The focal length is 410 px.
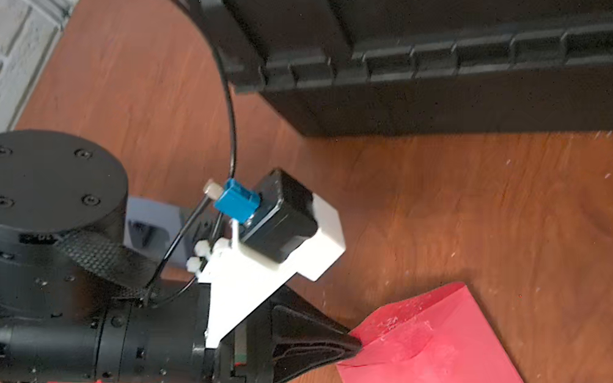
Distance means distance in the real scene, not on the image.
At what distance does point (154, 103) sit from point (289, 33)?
0.344m

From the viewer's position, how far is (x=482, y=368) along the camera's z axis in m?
0.255

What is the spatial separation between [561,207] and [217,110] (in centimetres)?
38.0

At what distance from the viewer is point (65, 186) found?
0.640 ft

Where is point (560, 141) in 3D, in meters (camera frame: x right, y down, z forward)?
(0.191, -0.035, 0.289)

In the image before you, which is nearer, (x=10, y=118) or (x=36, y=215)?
(x=36, y=215)

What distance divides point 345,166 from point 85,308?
0.233 meters

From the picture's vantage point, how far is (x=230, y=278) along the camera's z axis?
21.2cm

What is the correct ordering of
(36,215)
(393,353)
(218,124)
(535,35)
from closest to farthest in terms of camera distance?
(36,215), (535,35), (393,353), (218,124)

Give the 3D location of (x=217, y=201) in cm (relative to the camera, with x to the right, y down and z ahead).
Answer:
(-4.0, 0.5, 20.2)

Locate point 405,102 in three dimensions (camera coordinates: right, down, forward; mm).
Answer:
(76, -61, 310)

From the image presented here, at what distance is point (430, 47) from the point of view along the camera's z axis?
0.805 ft

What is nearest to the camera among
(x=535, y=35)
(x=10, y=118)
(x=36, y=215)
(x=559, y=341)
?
(x=36, y=215)

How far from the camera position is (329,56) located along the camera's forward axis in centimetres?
28.2

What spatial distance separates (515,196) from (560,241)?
0.045 metres

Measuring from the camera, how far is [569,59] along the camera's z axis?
0.695 ft

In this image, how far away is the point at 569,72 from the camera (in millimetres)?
229

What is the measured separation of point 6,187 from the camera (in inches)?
7.35

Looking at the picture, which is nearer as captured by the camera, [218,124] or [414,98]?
[414,98]

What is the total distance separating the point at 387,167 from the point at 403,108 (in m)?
0.056

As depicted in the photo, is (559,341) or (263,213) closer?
(263,213)

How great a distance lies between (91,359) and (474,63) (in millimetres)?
259

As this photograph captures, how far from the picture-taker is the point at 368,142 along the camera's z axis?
37.8cm
